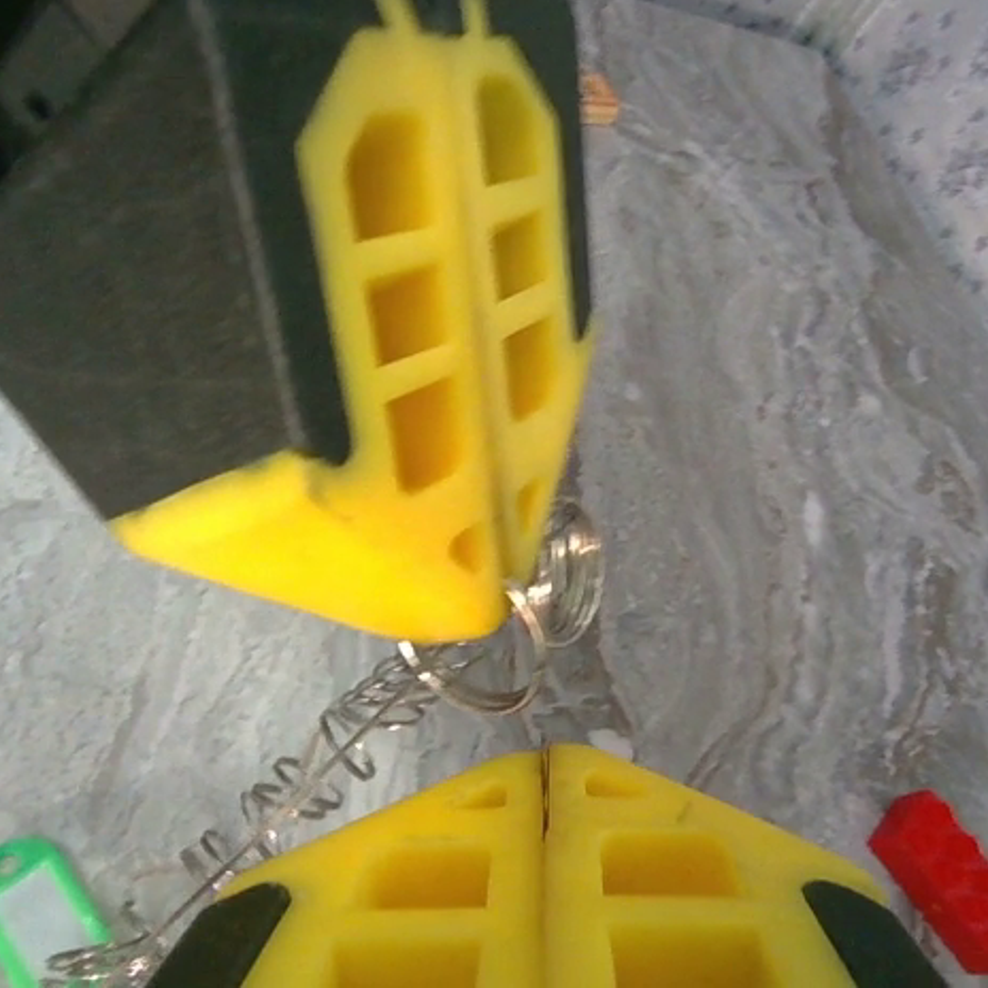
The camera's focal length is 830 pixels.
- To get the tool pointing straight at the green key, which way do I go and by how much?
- Left 14 centimetres, down 13 centimetres.
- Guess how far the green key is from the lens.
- Approximately 22 centimetres.
